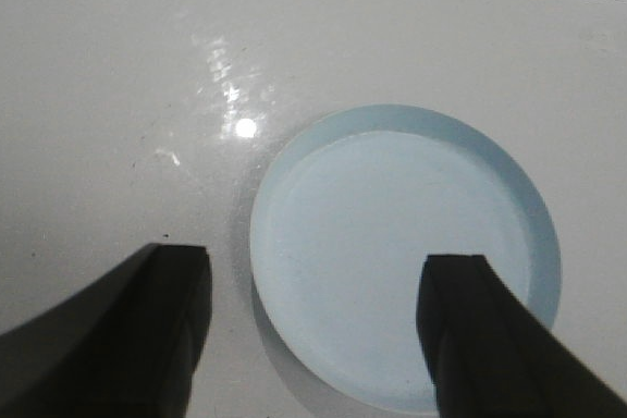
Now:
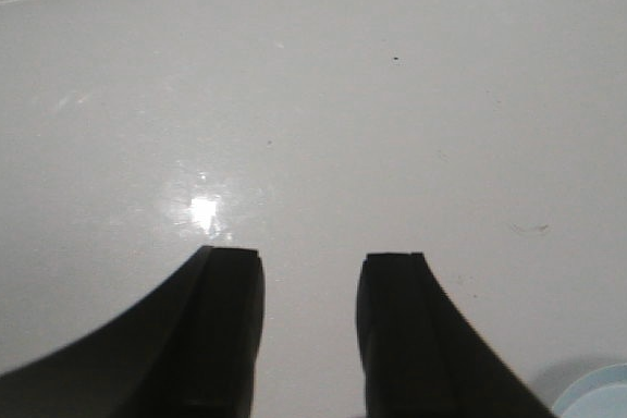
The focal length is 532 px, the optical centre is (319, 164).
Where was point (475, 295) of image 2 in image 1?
[606, 46]
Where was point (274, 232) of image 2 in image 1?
out of view
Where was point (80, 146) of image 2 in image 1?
out of view
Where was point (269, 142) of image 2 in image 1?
out of view
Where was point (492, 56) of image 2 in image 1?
out of view
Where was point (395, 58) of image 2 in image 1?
out of view
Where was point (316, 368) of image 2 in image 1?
[428, 59]
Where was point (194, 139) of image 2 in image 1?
out of view
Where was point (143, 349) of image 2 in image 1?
on the gripper
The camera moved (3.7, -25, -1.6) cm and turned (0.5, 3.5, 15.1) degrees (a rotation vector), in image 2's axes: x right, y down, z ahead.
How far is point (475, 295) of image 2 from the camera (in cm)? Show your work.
Match in image 1: (606, 46)
Lens distortion: small
Corrected for the turn = (606, 46) rotated by (-0.5, -3.5, -15.1) degrees = (527, -10)
Shift in y = -10 - 295 = -305 px
Pixels from centre = -10 - 164 = -174 px
Depth = (focal length × move down - pixels from centre × move ahead) / shift = (532 × (-25) - (-174) × (-1.6)) / (-305) = (-13300 - 278.4) / (-305) = -13578.4 / (-305) = 44.5 cm
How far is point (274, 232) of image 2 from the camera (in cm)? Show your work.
Match in image 1: out of view, so can't triangulate
Estimated depth ≈ 47.3 cm
